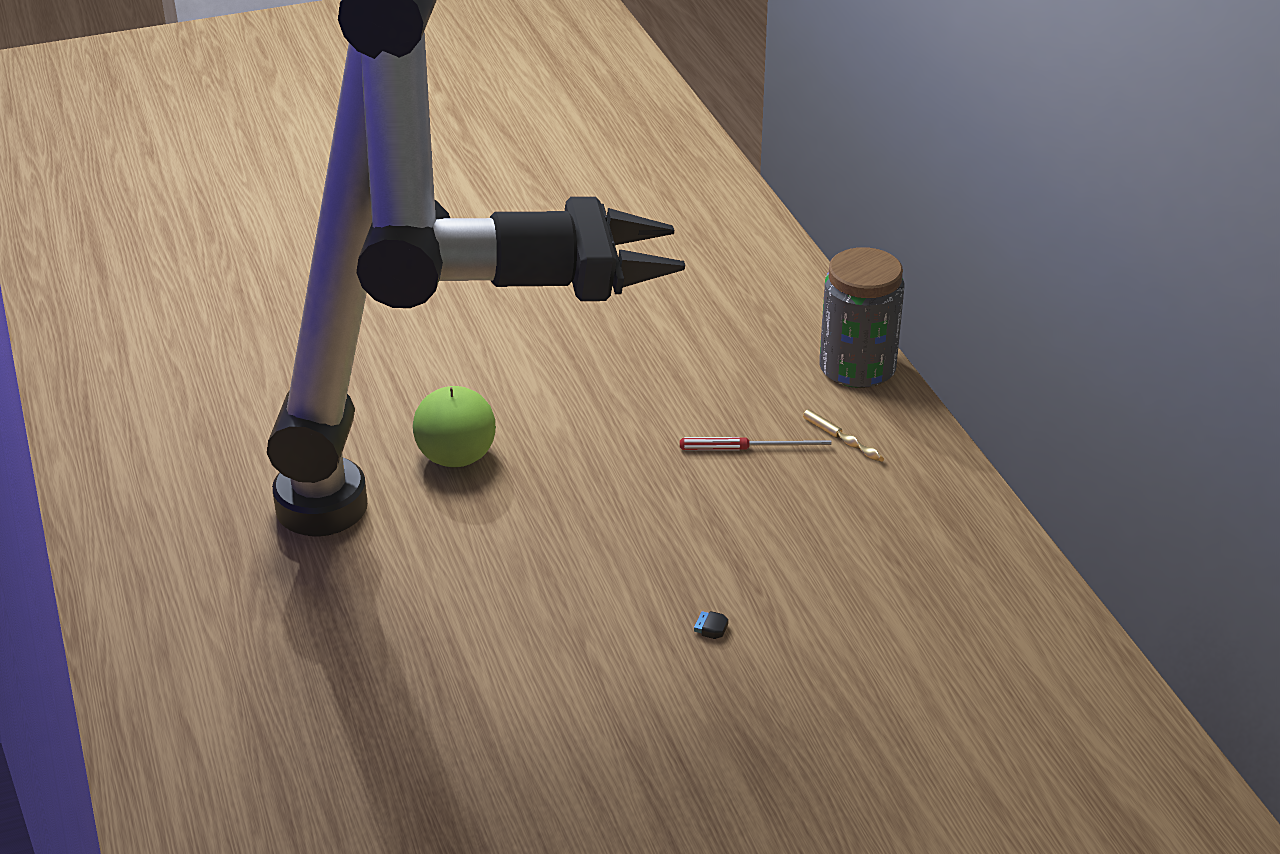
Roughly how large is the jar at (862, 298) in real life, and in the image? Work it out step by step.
Actual span ~ 14.2 cm
Edge pixels: (854, 387), (868, 248)
Span in the image = sqrt((868 - 854)**2 + (387 - 248)**2) = 140 px
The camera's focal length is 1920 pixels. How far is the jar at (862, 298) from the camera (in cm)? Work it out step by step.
Distance from the camera = focal length * actual span / span in the image = 1920 * 14.2 / 140 = 194.7 cm
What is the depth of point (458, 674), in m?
1.646
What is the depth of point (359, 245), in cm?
160.4
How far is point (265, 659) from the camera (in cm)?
166.1
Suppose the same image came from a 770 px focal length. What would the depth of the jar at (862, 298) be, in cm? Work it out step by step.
Distance from the camera = focal length * actual span / span in the image = 770 * 14.2 / 140 = 78.1 cm
